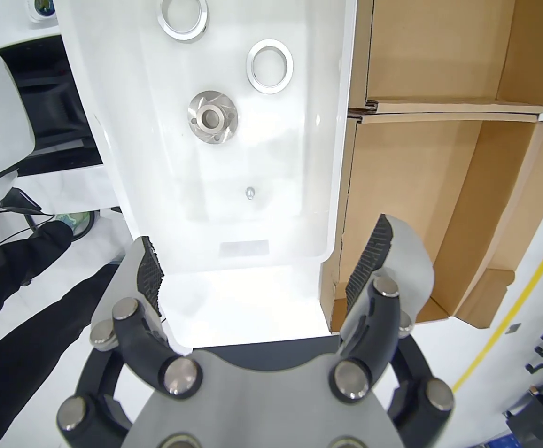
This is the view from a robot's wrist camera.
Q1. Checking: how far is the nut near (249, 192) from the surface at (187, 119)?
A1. My estimate is 11.1 cm.

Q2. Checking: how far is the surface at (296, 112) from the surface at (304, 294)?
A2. My estimate is 29.7 cm.

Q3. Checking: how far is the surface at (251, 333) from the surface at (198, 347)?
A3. My estimate is 11.7 cm.

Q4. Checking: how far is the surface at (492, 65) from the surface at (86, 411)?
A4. My estimate is 44.6 cm.

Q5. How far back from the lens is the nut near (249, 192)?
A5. Its depth is about 29.9 cm.

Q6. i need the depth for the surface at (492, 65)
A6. Depth: 24.7 cm.

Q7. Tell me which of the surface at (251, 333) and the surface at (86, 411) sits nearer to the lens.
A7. the surface at (86, 411)

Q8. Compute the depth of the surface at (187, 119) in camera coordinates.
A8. 25.4 cm, roughly.

